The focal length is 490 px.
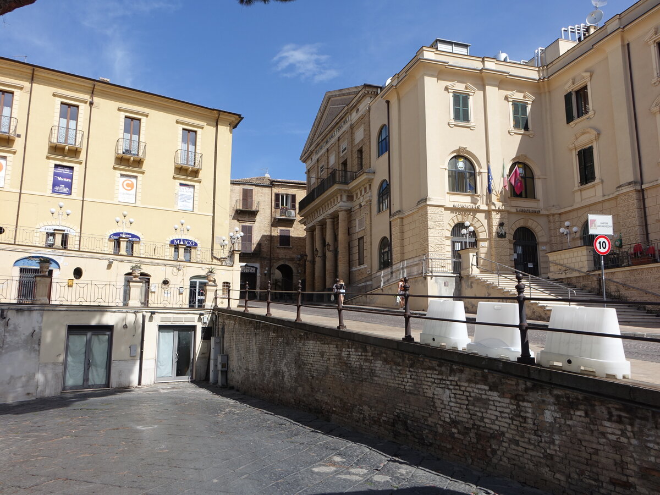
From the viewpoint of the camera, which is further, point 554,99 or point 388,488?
point 554,99

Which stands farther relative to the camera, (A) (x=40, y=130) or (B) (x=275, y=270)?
(B) (x=275, y=270)

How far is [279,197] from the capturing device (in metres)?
42.4

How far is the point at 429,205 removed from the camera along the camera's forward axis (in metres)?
23.3

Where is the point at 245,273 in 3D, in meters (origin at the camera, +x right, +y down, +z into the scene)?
(-7.10, 2.18, 40.59)

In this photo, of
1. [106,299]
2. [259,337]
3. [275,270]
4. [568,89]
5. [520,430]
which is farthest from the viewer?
[275,270]

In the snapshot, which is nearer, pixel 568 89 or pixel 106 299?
pixel 106 299

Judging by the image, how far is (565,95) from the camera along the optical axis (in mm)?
25125

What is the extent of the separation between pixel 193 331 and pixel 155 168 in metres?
10.2

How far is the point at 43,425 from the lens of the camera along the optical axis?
10.8 metres

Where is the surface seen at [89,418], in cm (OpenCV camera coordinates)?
(-557, 397, 1125)

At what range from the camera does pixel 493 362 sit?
20.6 feet

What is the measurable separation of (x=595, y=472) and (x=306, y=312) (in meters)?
15.4

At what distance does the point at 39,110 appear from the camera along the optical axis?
23125mm

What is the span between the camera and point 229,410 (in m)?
11.9

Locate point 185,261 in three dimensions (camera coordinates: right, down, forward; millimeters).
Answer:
(-6874, 665, 23047)

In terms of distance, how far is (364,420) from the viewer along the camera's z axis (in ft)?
28.4

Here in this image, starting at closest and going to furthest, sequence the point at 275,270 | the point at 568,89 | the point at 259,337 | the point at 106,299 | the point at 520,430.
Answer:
the point at 520,430 → the point at 259,337 → the point at 106,299 → the point at 568,89 → the point at 275,270

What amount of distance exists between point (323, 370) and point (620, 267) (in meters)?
14.0

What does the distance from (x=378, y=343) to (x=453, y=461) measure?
2354 mm

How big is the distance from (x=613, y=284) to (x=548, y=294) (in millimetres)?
2409

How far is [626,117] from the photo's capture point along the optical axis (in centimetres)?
2116

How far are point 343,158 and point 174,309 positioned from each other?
19385 mm
